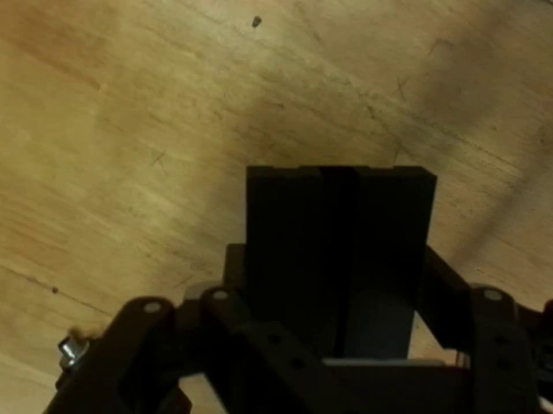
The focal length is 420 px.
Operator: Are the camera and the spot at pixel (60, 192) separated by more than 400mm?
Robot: No
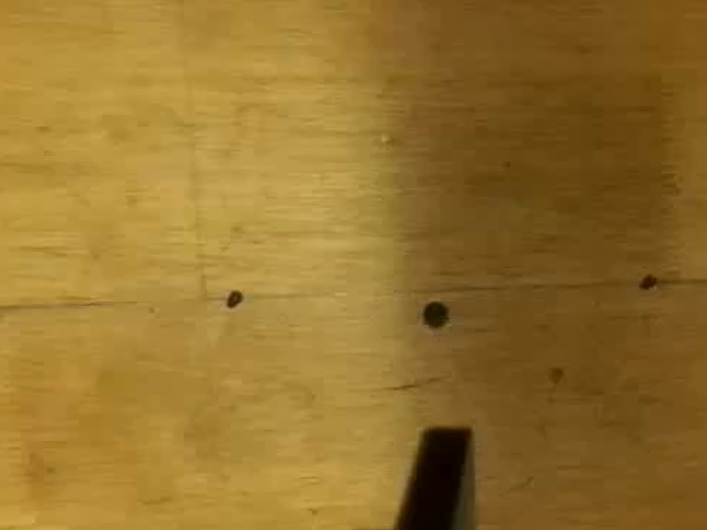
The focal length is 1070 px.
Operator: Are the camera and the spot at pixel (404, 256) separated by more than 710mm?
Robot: No
